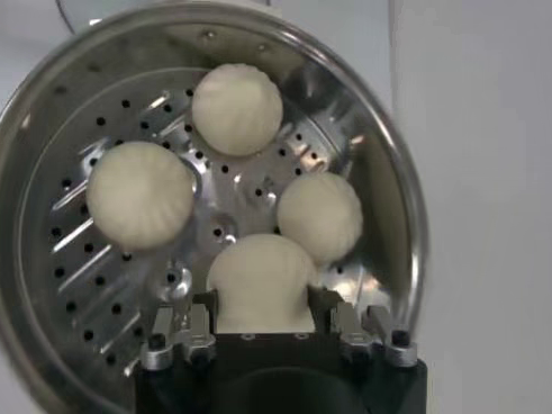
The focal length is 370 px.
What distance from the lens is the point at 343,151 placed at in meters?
0.333

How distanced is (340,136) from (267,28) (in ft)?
0.360

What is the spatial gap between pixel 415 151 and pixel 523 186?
0.147 meters

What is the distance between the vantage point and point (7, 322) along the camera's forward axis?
17.5 centimetres

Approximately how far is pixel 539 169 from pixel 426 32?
0.263 m

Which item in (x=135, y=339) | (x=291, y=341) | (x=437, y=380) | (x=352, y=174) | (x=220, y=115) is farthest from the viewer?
(x=437, y=380)

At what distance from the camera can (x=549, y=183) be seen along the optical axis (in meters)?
0.487

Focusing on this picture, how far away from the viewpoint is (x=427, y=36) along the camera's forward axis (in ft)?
1.919

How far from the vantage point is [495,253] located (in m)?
0.461

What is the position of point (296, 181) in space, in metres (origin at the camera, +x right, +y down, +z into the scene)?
(0.016, -0.020, 0.304)

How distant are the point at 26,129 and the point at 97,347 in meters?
0.147

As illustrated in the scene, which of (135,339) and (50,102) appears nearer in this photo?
(50,102)

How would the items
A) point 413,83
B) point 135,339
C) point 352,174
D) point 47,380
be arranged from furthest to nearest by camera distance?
point 413,83, point 352,174, point 135,339, point 47,380

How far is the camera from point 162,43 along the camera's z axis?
0.268m

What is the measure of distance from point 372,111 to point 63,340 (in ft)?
0.915

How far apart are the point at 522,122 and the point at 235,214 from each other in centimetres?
40.6

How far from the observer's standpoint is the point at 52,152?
25.4 cm

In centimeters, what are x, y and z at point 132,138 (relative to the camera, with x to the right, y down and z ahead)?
(-11.3, -5.3, 28.3)

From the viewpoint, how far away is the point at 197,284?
281 mm

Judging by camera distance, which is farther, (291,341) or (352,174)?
(352,174)

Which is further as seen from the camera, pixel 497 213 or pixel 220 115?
pixel 497 213

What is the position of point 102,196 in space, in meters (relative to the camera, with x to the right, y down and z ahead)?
(-0.114, -0.007, 0.235)

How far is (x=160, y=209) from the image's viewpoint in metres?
0.244
